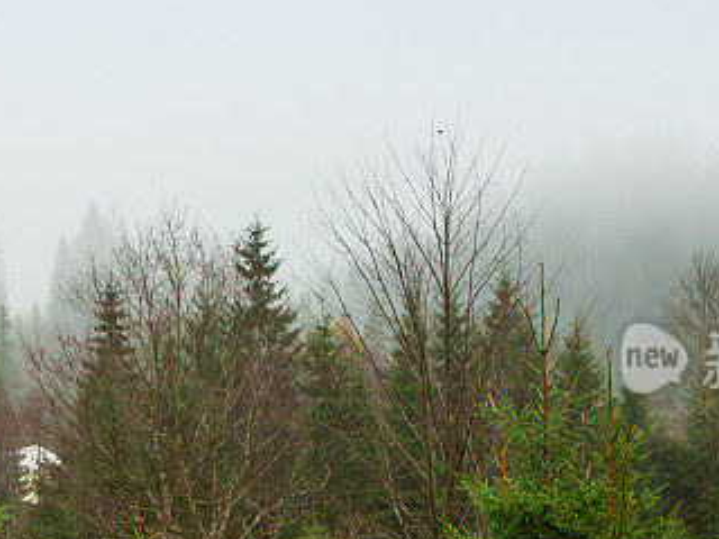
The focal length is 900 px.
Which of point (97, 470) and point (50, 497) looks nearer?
point (97, 470)

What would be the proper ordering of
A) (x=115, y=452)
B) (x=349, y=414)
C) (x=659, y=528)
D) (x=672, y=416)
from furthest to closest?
(x=672, y=416)
(x=349, y=414)
(x=115, y=452)
(x=659, y=528)

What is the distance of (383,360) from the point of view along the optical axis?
38.9 m

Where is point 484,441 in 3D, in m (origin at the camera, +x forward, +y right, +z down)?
(18.30, 2.40, 3.48)

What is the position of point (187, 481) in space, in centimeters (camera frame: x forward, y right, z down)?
(1583, -314, 388)

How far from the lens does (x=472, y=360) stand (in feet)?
53.0

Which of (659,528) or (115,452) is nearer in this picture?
(659,528)

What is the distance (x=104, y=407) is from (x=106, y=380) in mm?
649

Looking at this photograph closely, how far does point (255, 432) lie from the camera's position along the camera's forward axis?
64.1 feet

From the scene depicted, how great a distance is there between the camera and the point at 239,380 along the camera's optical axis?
18.9m

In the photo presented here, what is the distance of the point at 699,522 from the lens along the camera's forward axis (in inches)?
1719

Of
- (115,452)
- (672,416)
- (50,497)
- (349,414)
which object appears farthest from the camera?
(672,416)

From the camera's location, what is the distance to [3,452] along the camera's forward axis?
126 ft

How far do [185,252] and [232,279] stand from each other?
6.23 m

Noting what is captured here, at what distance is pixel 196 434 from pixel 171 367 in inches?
61.7

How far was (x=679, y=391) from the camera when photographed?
50.7 meters

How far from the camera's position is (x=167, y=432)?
16365 millimetres

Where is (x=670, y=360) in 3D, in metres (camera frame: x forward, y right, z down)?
(52.20, 16.60, 5.23)

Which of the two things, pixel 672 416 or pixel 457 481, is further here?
pixel 672 416

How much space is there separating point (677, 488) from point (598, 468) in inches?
1213

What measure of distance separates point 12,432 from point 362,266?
2620 centimetres

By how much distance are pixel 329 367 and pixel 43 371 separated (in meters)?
18.6

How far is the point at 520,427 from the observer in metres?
13.5
